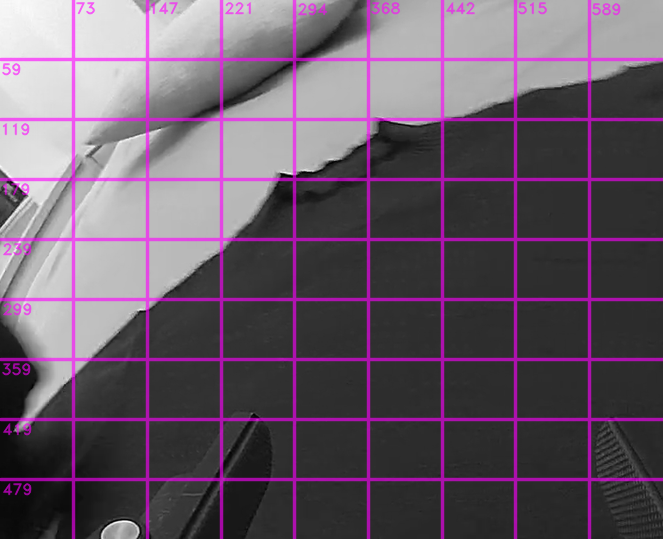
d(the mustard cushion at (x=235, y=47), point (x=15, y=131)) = 2039 mm
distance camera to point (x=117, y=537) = 78 mm
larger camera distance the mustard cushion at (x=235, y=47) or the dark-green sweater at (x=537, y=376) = the mustard cushion
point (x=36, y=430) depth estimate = 491 mm
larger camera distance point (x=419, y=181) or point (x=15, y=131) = point (x=15, y=131)
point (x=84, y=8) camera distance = 2141 mm
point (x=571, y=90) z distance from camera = 322 mm
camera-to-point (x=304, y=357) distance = 313 mm
